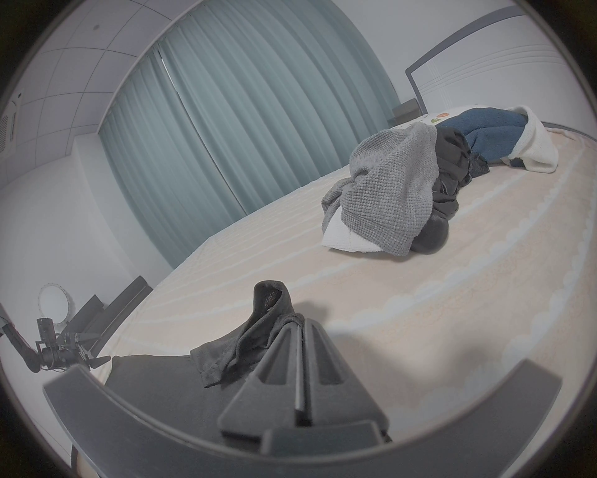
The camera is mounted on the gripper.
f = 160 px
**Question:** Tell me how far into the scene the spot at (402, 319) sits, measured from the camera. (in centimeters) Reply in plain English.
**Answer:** 10.1 cm from the camera.

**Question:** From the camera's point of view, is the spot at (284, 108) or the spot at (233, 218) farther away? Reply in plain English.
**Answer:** The spot at (233, 218) is further away.

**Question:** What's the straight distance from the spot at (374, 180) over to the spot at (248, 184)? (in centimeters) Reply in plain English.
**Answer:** Close to 143.8 cm.

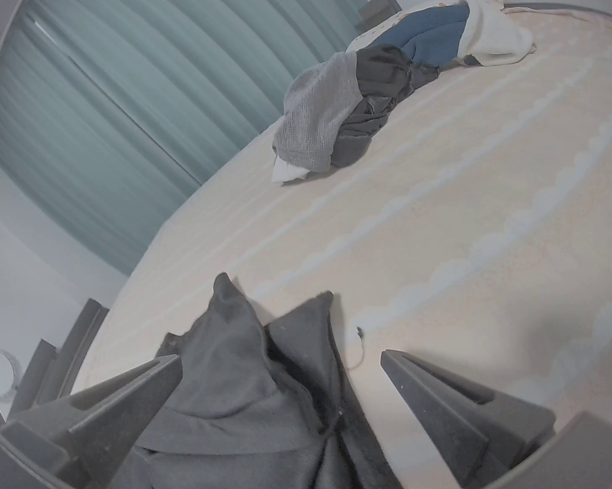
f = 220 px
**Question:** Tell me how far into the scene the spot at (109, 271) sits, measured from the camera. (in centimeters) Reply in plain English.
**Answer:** 179.8 cm from the camera.

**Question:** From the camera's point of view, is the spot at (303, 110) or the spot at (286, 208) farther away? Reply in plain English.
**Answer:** The spot at (286, 208) is further away.

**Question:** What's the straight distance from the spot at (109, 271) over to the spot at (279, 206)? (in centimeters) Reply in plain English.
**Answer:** Close to 259.6 cm.

